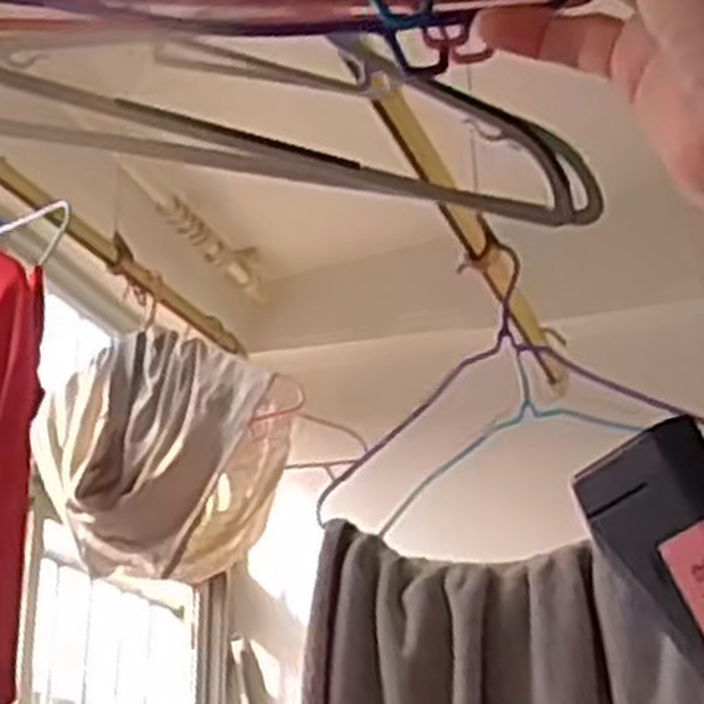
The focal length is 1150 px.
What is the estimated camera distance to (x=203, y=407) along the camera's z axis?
4.236 feet

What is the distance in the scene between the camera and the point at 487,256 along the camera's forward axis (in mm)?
1168

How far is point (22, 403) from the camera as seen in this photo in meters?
0.760

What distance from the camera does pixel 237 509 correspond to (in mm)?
1424

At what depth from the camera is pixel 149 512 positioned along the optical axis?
1.269 metres

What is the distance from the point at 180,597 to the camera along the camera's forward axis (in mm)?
2563

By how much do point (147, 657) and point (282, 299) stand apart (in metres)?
0.835

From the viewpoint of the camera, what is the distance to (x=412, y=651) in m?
1.035

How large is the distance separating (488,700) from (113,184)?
5.062ft

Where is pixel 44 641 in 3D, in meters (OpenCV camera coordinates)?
(-0.586, 0.555, 2.111)

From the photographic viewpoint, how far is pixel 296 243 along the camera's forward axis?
8.138 feet

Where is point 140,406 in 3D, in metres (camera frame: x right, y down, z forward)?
(-0.246, 0.063, 1.317)

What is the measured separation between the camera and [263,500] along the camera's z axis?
1.439m

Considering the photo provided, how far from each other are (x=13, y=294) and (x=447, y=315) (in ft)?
5.439

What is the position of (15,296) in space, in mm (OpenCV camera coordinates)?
(-242, -41, 807)
